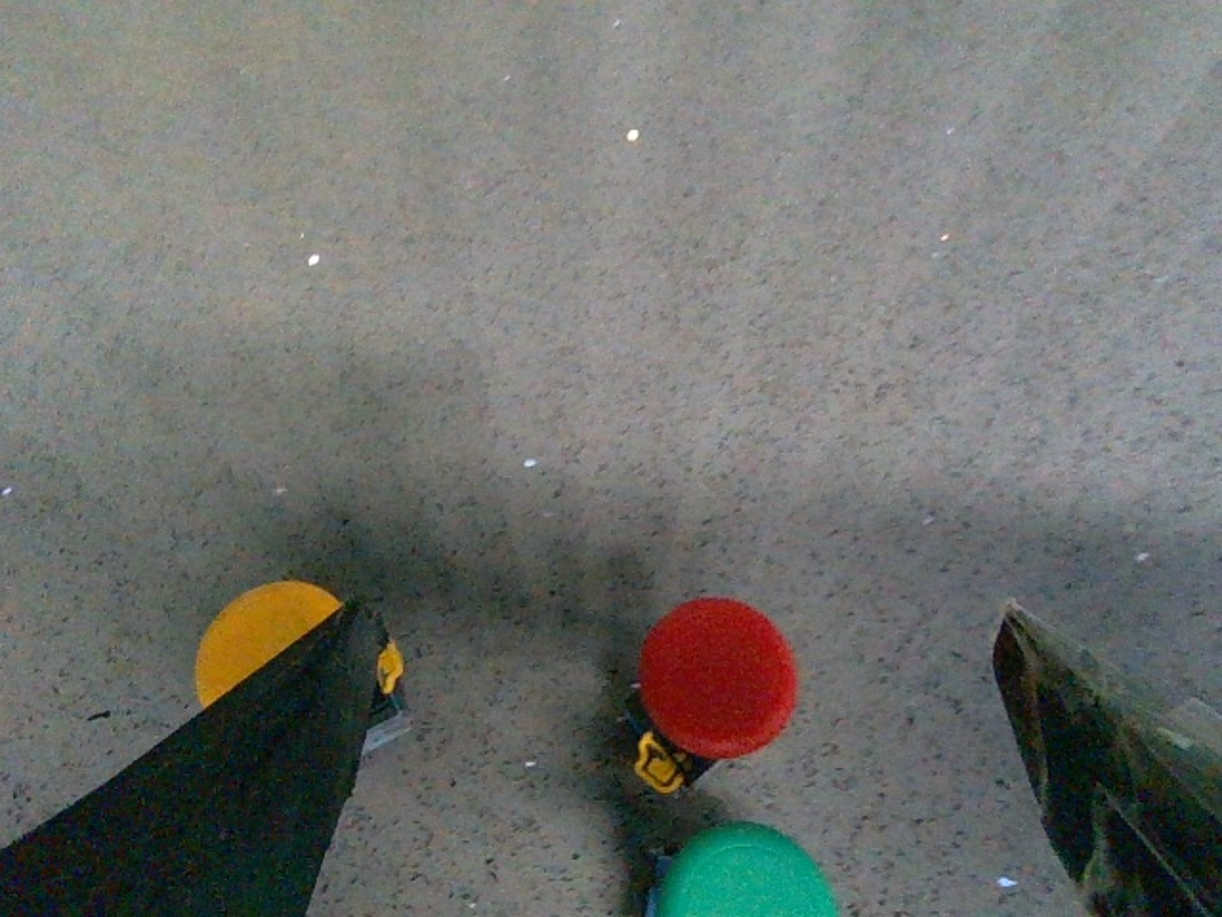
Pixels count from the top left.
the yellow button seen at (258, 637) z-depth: 18.2 centimeters
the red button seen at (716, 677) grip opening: 3.6 centimeters
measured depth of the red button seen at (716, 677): 17.1 centimeters
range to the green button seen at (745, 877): 15.0 centimeters
